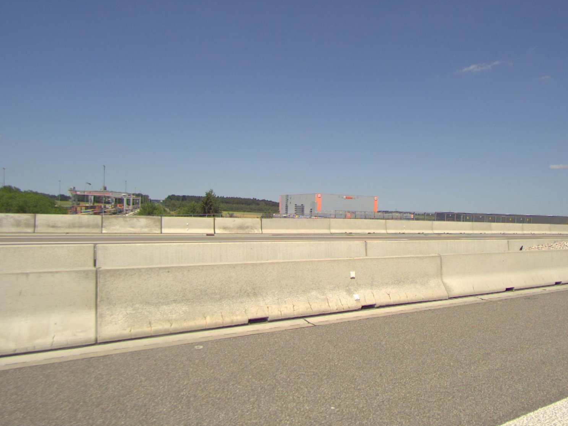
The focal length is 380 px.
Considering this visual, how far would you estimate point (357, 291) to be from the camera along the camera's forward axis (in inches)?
244

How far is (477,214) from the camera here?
52.4 meters

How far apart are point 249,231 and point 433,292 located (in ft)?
69.2

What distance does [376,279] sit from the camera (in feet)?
21.3

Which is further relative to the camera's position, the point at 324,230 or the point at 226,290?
the point at 324,230

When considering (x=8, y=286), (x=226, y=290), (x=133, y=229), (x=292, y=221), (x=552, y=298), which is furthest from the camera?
(x=292, y=221)

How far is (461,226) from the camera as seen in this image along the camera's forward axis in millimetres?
38354

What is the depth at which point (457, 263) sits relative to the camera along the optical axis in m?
7.53

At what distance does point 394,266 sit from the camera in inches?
265

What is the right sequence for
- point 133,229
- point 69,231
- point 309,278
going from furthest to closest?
1. point 133,229
2. point 69,231
3. point 309,278

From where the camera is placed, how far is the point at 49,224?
22.9m

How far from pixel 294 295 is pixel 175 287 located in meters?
1.74

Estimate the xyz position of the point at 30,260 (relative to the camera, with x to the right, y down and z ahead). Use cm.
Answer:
(-405, 73, 617)

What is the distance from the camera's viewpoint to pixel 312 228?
29945 mm

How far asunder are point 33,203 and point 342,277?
73.0 meters

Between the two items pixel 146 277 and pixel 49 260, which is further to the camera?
pixel 49 260

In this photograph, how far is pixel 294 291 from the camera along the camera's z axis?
224 inches

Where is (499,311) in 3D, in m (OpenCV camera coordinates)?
(3.53, 1.55, 6.04)

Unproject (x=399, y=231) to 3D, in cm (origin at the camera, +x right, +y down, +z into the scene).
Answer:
(1048, 161, 3391)

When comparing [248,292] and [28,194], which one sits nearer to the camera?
[248,292]

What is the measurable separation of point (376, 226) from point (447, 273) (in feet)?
85.6

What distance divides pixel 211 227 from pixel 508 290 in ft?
68.6

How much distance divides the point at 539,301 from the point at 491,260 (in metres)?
1.43
